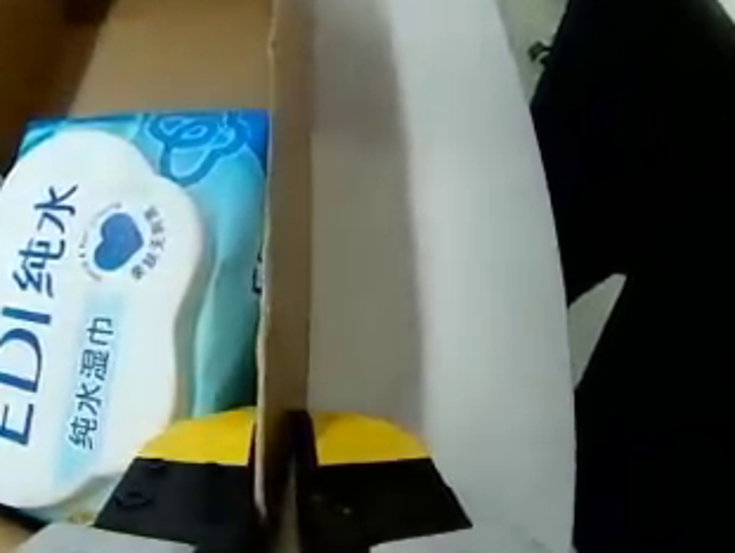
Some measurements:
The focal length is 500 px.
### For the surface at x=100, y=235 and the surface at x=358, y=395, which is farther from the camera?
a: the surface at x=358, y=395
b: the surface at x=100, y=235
a

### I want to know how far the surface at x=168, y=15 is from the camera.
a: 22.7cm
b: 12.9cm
a

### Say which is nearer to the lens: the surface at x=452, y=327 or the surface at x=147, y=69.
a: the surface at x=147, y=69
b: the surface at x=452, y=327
b

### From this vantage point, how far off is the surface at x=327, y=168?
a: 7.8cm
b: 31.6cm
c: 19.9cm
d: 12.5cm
c

